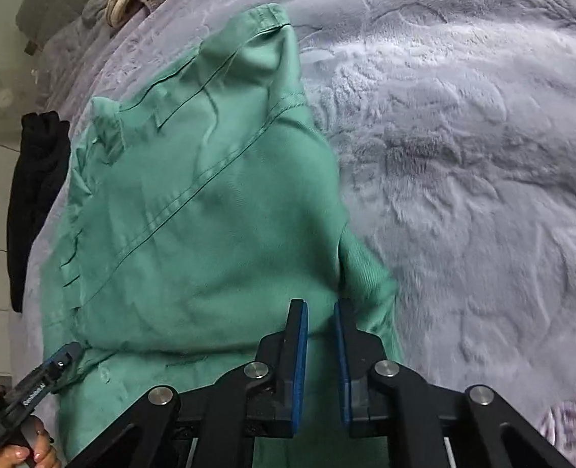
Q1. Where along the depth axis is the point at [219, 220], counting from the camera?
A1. approximately 169 mm

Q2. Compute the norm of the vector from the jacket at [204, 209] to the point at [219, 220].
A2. approximately 15 mm

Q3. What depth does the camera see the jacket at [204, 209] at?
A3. approximately 178 mm

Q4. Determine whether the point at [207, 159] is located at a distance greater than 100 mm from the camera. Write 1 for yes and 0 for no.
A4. 1

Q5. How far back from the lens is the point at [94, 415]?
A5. approximately 236 mm

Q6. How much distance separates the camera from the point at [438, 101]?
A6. approximately 117 mm

